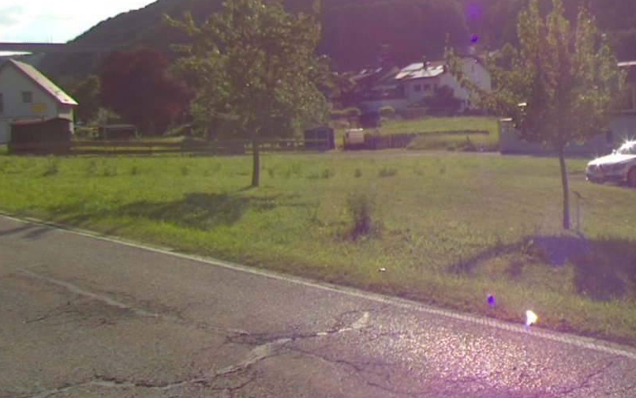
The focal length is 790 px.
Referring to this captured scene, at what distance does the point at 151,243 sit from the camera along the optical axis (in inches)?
403

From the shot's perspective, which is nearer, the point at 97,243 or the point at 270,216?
the point at 97,243

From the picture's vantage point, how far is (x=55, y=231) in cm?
1171

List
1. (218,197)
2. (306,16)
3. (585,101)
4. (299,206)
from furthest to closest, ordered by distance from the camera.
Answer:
(306,16) → (218,197) → (299,206) → (585,101)

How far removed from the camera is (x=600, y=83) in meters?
12.9

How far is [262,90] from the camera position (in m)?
21.2

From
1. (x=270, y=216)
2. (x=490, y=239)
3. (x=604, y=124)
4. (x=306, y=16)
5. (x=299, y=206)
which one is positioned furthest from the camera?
(x=306, y=16)

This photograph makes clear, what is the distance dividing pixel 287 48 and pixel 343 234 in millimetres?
9640

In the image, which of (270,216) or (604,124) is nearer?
(604,124)

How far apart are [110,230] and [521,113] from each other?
23.0ft

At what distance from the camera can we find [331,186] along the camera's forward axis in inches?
923

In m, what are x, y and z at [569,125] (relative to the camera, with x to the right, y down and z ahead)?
(4.45, -1.24, 13.49)

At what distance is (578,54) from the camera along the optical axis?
13.3 metres

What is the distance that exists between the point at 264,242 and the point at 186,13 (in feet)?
37.8

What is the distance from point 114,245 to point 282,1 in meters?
12.8

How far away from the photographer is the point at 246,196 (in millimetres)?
19621

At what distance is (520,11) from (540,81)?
4.14 feet

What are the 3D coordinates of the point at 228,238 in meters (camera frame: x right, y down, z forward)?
(-1.17, 0.50, 11.33)

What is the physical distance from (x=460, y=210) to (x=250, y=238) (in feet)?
22.3

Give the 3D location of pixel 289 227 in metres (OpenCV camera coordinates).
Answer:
(-0.42, 0.44, 13.12)

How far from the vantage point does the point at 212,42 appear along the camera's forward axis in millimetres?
21692

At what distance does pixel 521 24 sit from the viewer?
528 inches

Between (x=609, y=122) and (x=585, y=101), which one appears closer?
(x=609, y=122)
